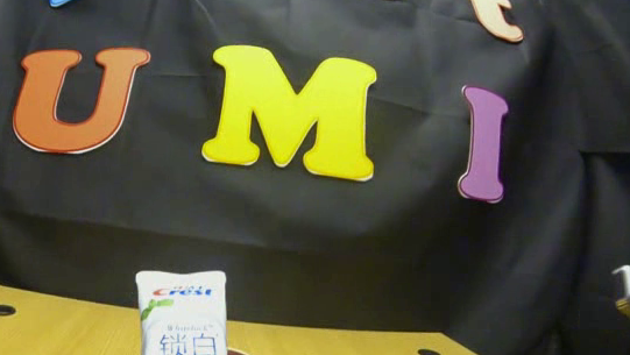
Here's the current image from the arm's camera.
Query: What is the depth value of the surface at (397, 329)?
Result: 764 millimeters.
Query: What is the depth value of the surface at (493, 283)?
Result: 808 millimeters.
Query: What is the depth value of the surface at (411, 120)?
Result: 783 millimeters.
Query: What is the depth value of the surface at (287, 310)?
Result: 701 millimeters.
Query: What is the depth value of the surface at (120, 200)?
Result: 635 millimeters.
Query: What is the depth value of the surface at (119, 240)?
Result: 623 millimeters.
